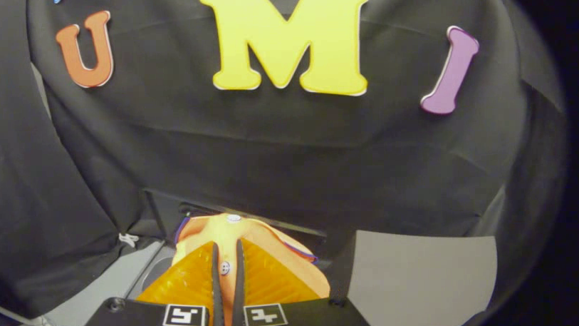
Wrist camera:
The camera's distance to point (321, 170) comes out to 0.683 m.
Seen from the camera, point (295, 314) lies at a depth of 0.063 m.
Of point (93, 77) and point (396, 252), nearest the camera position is point (396, 252).
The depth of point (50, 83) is 0.463 m.
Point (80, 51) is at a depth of 0.411 m.
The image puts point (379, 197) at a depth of 0.743 m.
